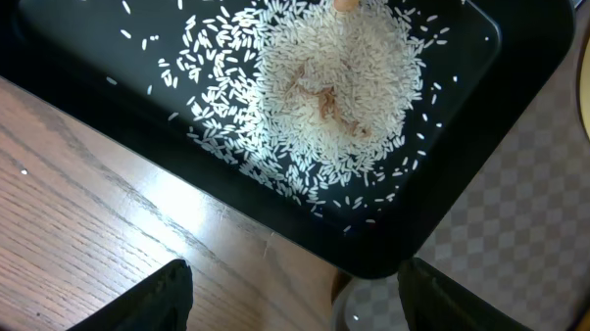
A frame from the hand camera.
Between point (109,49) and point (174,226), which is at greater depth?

The more distant is point (174,226).

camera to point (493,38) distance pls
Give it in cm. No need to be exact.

20cm from the camera.

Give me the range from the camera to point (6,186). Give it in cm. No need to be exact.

It's 19cm away.

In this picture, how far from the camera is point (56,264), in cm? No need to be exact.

21cm, roughly.

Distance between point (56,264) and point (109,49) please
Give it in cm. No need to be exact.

Best guess: 15cm.

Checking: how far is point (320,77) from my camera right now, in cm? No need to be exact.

The depth is 19cm.

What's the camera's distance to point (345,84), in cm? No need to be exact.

Estimated at 19cm.

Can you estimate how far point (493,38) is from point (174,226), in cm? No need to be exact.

I'd say 24cm.

